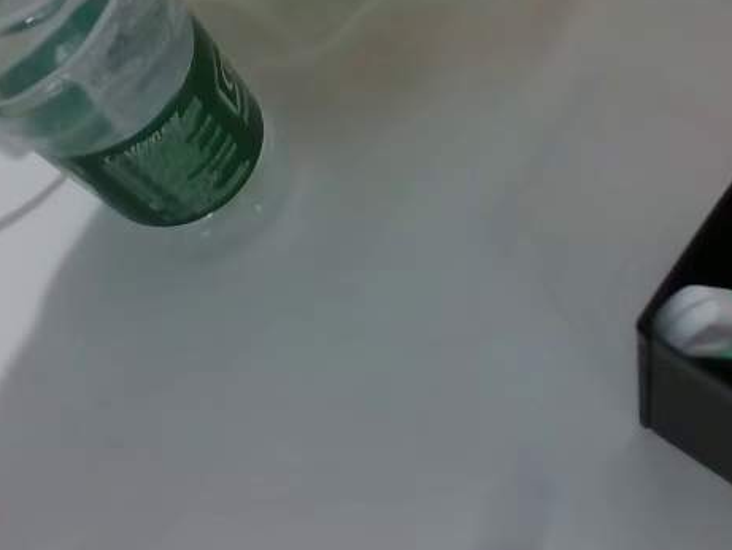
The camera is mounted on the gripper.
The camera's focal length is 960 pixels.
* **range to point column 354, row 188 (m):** 0.33
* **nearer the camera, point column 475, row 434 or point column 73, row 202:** point column 475, row 434
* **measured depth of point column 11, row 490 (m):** 0.32
